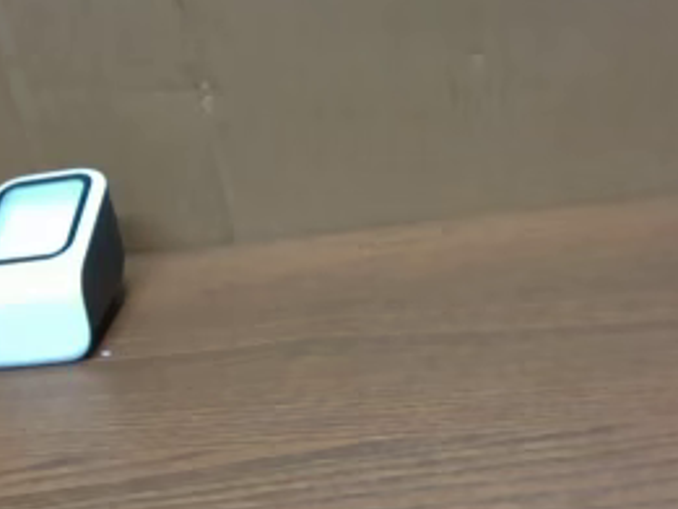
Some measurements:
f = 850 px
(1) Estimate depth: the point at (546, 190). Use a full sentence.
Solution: The point at (546, 190) has a depth from the camera of 61.4 cm.
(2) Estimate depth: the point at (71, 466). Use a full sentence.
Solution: The point at (71, 466) has a depth from the camera of 42.2 cm.
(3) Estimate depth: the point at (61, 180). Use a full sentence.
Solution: The point at (61, 180) has a depth from the camera of 56.7 cm.
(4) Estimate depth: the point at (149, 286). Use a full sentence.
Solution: The point at (149, 286) has a depth from the camera of 60.6 cm.
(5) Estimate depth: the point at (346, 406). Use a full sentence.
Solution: The point at (346, 406) has a depth from the camera of 43.5 cm.
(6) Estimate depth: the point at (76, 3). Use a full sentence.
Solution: The point at (76, 3) has a depth from the camera of 58.4 cm.
